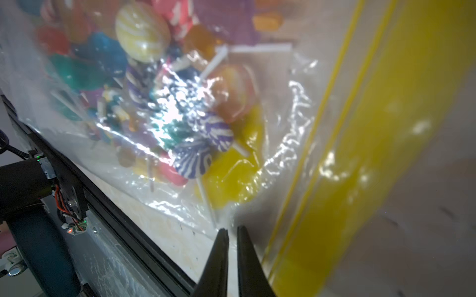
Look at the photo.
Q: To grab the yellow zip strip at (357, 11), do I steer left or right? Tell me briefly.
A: Right, no doubt.
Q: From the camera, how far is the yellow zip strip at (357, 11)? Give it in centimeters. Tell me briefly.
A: Close to 4.6 cm.
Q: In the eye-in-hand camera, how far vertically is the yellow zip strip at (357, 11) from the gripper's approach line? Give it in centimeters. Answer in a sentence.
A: Nudge it 9.8 cm up.
